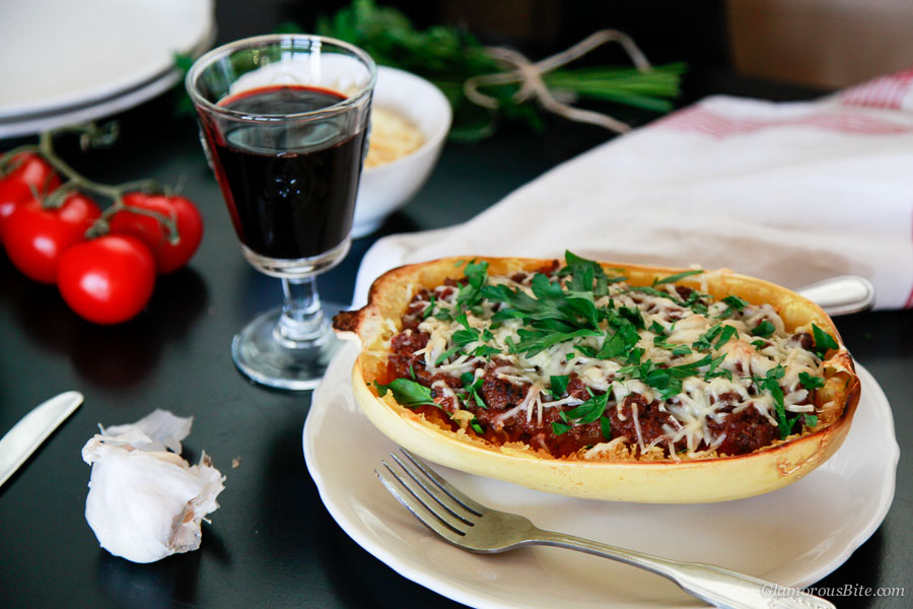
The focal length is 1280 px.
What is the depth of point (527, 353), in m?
0.485
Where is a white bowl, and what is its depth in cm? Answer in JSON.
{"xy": [411, 165], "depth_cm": 62.4}
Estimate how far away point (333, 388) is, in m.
0.518
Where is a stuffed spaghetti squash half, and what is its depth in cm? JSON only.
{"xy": [602, 375], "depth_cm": 47.6}
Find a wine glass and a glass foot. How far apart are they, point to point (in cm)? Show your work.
Wine glass: at (286, 181), depth ≈ 52.4 cm
Glass foot: at (284, 352), depth ≈ 57.1 cm
Difference in the image plane ≈ 7.2 cm
Depth difference = 57.1 - 52.4 = 4.7 cm
Distance = √(difference in the image plane² + depth difference²) = √(7.2² + 4.7²) = 8.6 cm
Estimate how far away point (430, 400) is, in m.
0.486
